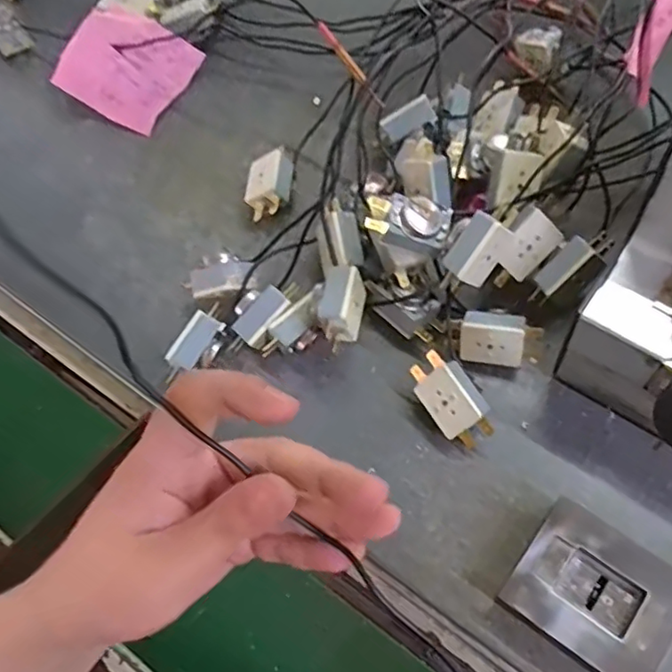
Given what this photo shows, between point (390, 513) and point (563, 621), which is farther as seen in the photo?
point (563, 621)

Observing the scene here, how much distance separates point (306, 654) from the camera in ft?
1.124

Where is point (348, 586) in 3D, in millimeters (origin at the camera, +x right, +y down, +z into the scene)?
(8, 154, 353)

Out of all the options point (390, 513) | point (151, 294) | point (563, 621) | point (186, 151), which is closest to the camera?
point (390, 513)

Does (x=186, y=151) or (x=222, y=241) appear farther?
(x=186, y=151)

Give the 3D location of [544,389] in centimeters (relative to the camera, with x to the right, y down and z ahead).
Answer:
(13.2, 3.4, 36.1)

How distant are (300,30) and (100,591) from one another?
452mm

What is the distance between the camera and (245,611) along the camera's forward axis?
0.360m

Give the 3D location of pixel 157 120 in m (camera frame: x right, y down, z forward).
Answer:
(-0.143, -0.174, 0.518)

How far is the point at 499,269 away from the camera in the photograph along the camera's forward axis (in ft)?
1.214

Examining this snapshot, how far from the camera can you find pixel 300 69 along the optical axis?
515 millimetres

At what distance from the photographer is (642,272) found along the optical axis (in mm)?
300

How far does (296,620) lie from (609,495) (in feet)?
0.663

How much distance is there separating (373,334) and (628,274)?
161mm

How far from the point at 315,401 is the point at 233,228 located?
0.528 ft

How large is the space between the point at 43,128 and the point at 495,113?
1.165 ft

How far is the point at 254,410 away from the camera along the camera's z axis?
20.4 centimetres

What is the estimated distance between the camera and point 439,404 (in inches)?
13.46

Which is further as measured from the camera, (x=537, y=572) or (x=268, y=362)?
(x=268, y=362)

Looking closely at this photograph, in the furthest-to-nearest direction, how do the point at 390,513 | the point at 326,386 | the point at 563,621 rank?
1. the point at 326,386
2. the point at 563,621
3. the point at 390,513

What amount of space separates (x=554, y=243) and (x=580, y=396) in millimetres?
97

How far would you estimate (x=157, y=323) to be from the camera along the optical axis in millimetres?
428

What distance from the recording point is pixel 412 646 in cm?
33.4
